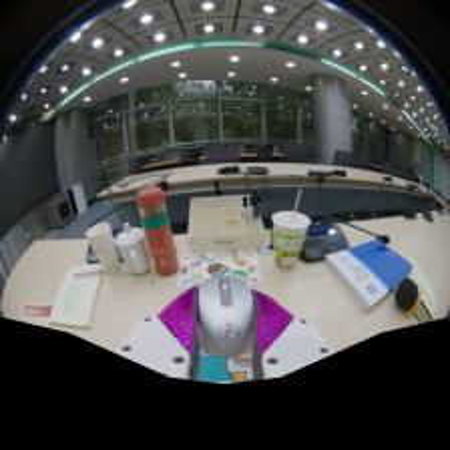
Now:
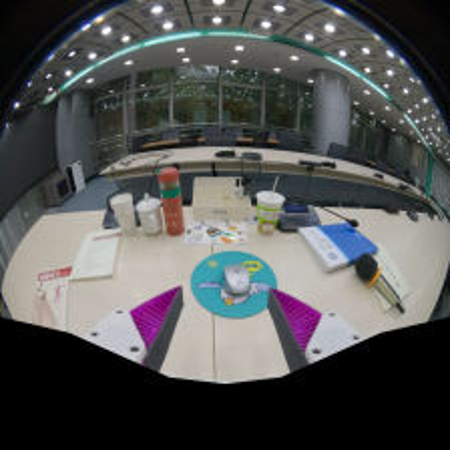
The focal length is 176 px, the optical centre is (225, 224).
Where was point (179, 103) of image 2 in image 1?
[180, 122]
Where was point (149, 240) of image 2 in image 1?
[135, 281]
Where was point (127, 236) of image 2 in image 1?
[110, 274]
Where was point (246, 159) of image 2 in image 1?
[251, 175]
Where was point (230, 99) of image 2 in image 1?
[230, 115]
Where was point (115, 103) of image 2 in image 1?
[116, 123]
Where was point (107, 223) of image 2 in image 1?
[91, 257]
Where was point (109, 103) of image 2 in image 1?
[109, 123]
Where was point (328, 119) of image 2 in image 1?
[330, 126]
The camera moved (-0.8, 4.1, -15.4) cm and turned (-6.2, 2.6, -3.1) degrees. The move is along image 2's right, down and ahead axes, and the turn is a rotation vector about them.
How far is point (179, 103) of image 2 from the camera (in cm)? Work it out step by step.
In image 1: (180, 122)
Lens distortion: too large to triangulate
Depth ≈ 401.4 cm
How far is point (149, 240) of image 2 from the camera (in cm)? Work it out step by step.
In image 1: (135, 281)
Lens distortion: too large to triangulate
Depth ≈ 56.4 cm
